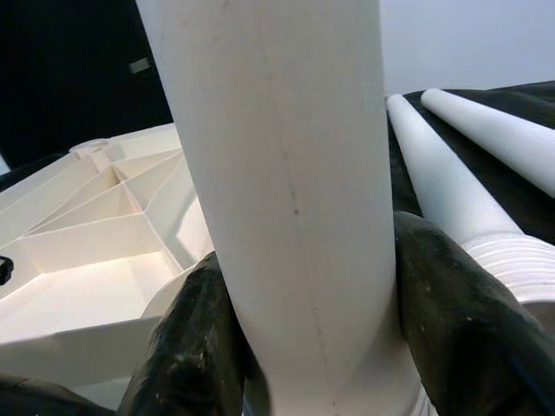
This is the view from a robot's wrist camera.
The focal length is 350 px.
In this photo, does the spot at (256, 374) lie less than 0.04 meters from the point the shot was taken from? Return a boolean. false
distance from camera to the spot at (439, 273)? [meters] around 0.061 meters
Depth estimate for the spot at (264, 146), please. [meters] around 0.054 meters
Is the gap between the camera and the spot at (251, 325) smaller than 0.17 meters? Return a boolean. true
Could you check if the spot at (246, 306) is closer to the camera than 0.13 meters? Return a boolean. true
